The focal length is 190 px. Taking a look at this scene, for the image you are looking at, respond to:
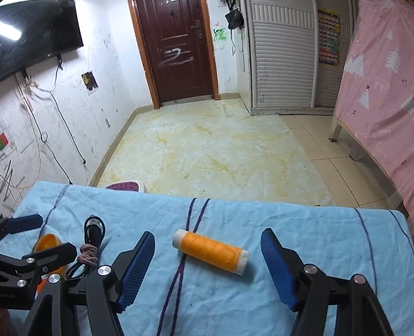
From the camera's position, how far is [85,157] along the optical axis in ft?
4.14

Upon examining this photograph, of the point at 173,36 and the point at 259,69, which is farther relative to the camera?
the point at 173,36

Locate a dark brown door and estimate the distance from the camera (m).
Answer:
[175, 40], 1.872 m

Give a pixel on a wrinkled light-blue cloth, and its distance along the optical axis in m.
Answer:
(310, 232), 0.131 m

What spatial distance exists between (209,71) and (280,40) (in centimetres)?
105.1

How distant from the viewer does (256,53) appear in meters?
1.48

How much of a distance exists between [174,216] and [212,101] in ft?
7.92

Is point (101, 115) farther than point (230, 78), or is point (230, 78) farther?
point (230, 78)

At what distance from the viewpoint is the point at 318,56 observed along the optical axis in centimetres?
143.5

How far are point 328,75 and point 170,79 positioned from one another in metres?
1.97

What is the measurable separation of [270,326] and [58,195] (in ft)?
0.97

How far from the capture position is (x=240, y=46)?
1642mm

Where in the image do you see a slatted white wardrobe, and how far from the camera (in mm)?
(283, 51), 1452 mm

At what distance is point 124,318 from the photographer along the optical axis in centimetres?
9.3

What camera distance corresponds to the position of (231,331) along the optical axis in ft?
0.28

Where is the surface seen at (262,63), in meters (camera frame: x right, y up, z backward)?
(0.537, 1.047, -1.552)

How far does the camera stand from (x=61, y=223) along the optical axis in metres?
0.17

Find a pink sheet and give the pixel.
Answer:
[398,87]

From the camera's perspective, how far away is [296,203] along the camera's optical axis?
1033 mm

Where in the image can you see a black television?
[34,33]

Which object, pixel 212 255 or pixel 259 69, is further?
pixel 259 69

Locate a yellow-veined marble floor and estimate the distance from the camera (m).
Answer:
(214,150), 1.518 m

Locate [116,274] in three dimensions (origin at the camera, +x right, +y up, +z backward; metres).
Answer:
(-0.043, -0.049, -0.068)
